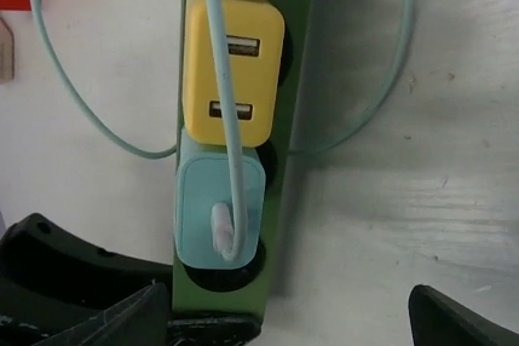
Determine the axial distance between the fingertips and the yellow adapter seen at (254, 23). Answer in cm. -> 4.5 cm.
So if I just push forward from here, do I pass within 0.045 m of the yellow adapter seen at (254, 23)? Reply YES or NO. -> NO.
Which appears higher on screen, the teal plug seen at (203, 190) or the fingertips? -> The teal plug seen at (203, 190).
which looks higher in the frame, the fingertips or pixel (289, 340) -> The fingertips.
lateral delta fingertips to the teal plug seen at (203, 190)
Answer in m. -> Left: 0.029 m.
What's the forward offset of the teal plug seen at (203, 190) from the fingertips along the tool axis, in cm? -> 3.4 cm.
